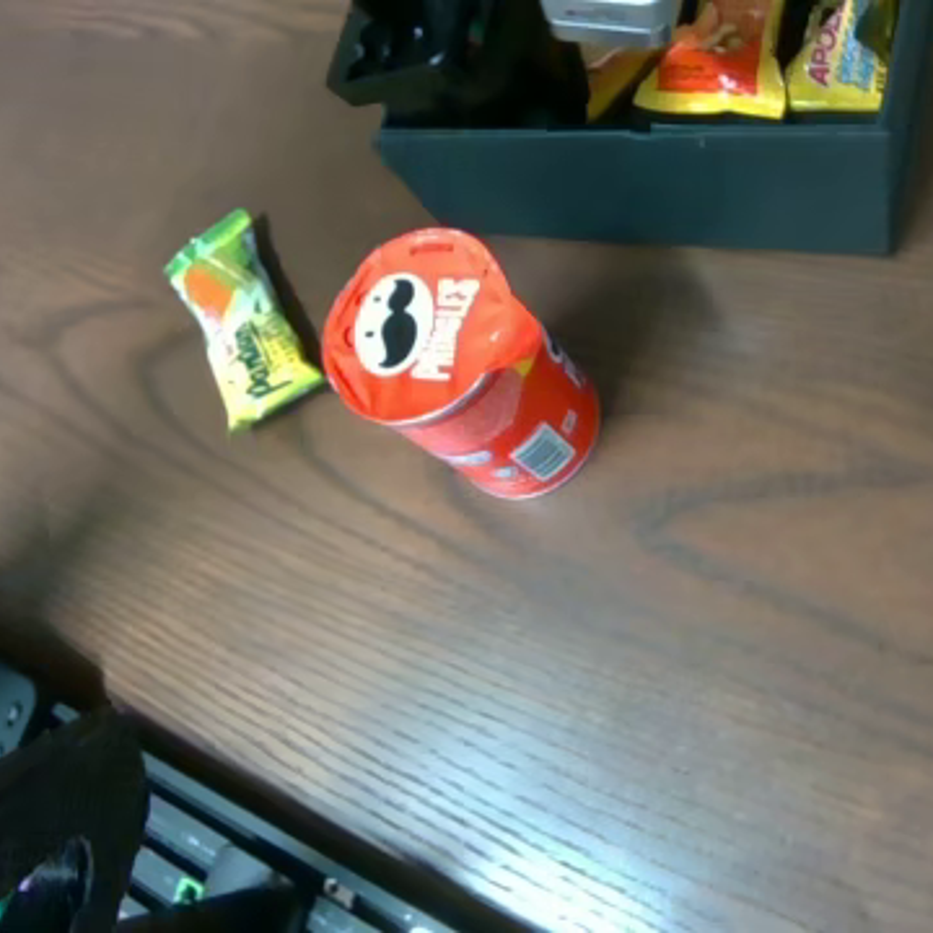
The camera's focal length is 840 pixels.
Which of the red can and the yellow Apollo packet at [838, 73] is at the front, depth-wise? Use a full sentence.
=> In this photo, of the red can and the yellow Apollo packet at [838, 73], the one closer to the camera is the red can.
Checking: how far is the green packet at [216, 270] from my camera right now? Use a full sentence.
=> The depth at the green packet at [216, 270] is 17.2 in.
What gripper opening do I need for the red can? Tell me briefly.
=> The true width of the red can is 2.3 in.
How long is the red can at its longest point? Use a full sentence.
=> Measured end to end, the red can is approximately 4.5 in.
How long would a straight line from the red can at [447, 364] to the green packet at [216, 270] be? Use a full sentence.
=> Going straight from the red can at [447, 364] to the green packet at [216, 270] covers 8.9 in.
